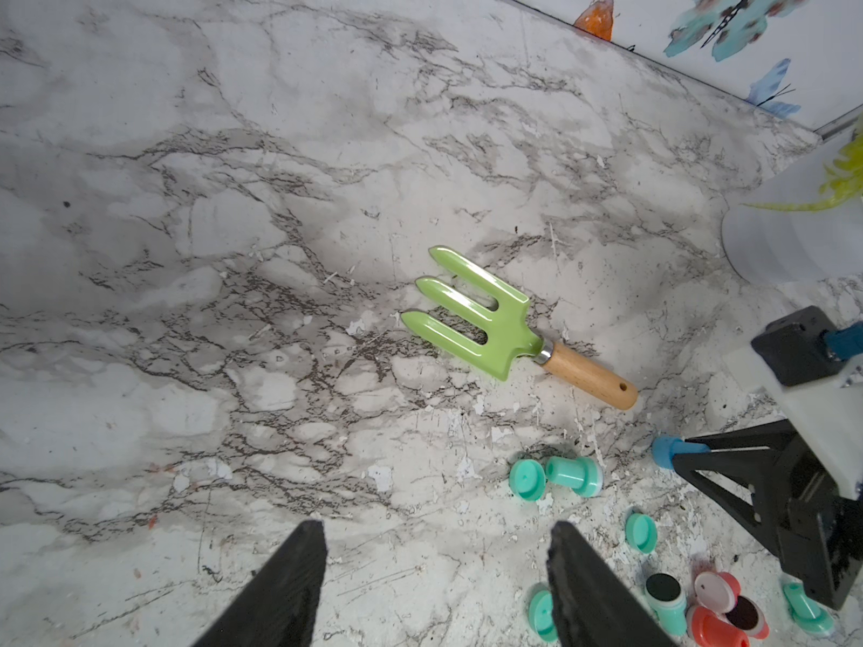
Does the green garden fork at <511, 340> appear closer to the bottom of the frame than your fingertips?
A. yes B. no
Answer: B
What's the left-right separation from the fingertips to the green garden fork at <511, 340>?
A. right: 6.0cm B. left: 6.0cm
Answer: A
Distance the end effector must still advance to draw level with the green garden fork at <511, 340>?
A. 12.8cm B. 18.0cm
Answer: B
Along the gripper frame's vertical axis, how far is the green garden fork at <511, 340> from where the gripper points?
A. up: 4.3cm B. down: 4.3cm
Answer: B
